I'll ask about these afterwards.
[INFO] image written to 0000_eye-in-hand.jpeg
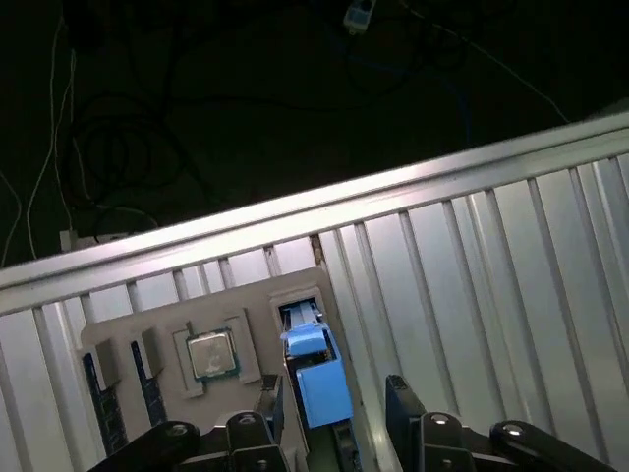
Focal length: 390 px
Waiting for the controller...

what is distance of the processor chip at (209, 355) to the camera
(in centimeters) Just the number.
30.6
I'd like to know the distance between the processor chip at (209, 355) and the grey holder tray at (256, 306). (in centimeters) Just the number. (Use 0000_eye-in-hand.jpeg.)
5.2
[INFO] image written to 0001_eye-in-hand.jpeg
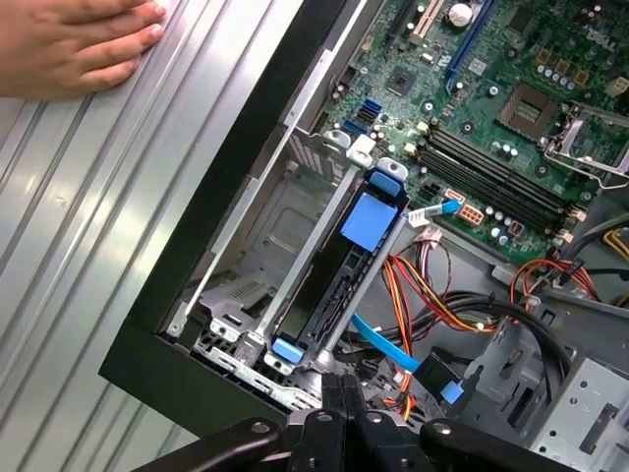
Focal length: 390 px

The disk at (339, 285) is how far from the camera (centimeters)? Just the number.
21.6
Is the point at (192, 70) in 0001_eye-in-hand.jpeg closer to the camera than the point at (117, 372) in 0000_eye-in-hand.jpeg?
No
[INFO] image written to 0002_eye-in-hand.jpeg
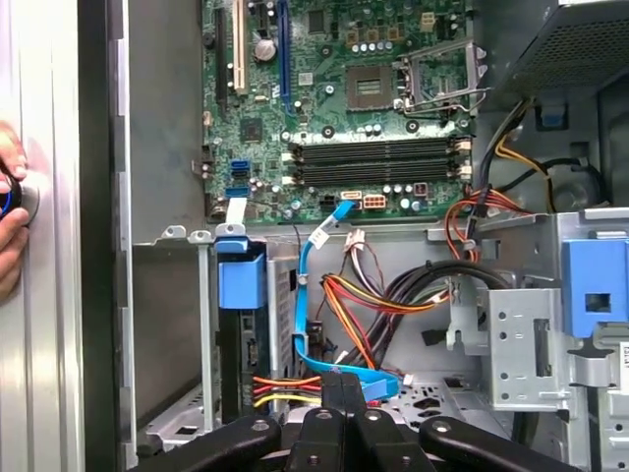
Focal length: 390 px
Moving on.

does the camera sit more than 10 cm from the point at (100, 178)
Yes
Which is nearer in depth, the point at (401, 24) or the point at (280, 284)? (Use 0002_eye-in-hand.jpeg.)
point at (280, 284)
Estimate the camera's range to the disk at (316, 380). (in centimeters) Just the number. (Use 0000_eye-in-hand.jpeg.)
17.1
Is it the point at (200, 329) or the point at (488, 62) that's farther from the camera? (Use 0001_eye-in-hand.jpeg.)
point at (488, 62)
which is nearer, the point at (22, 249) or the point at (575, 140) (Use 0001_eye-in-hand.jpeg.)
point at (575, 140)
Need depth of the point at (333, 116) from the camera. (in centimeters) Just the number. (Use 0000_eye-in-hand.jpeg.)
117.8
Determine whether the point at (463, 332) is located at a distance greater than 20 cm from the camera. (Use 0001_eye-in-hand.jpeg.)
Yes
